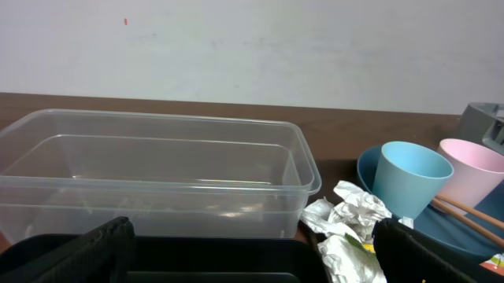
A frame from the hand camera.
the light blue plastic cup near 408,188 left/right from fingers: 172 mm to the right
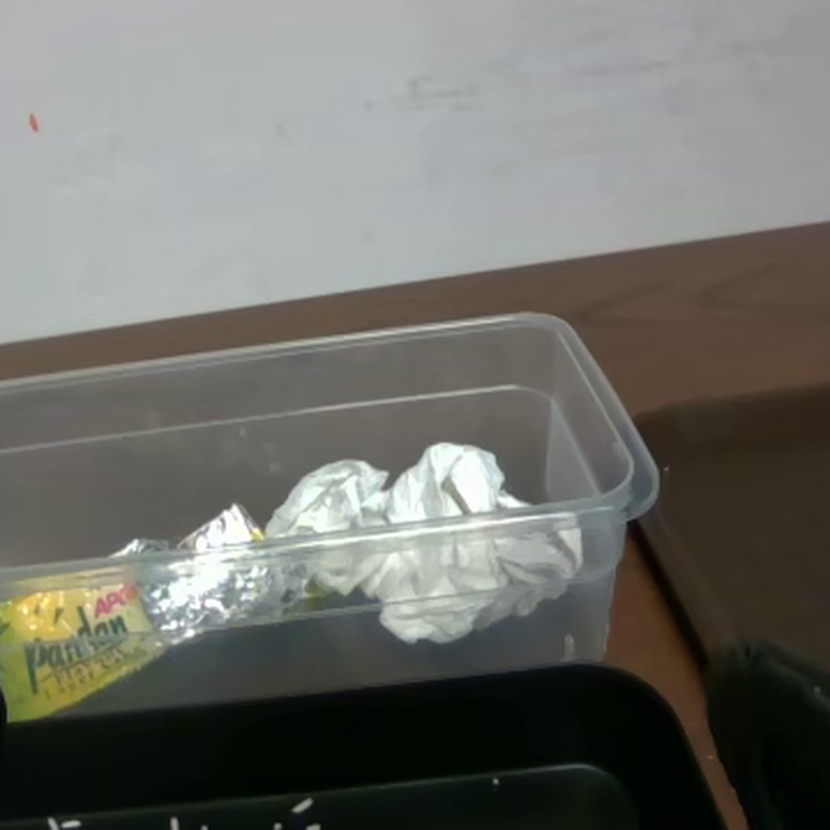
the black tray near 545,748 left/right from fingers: 66 mm to the right
